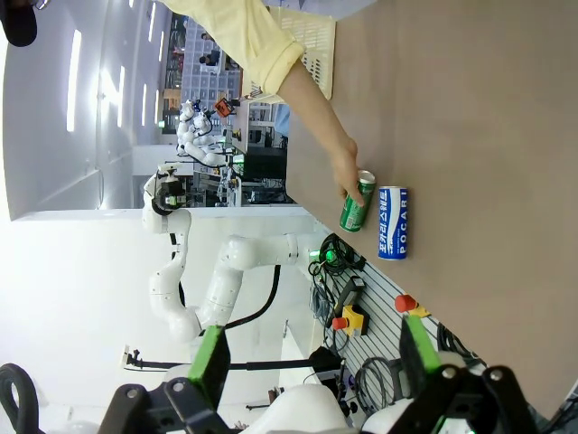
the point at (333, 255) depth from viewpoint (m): 1.09
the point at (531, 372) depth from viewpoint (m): 0.31
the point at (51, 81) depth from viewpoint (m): 2.24
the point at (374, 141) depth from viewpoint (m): 0.68
